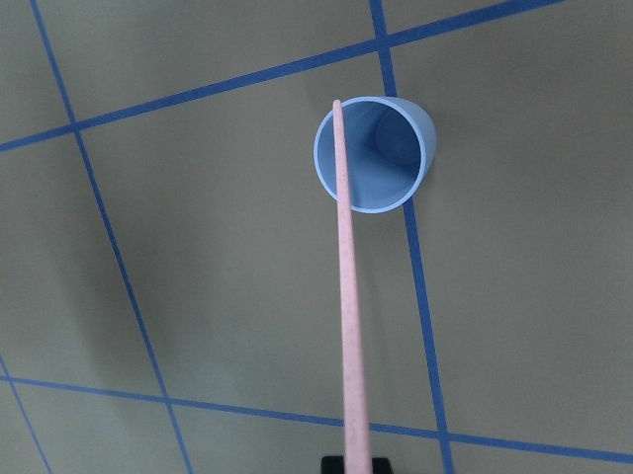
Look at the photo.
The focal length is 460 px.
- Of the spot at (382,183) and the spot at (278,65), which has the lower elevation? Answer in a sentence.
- The spot at (278,65) is lower.
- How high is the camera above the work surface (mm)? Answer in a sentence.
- It's 397 millimetres up.
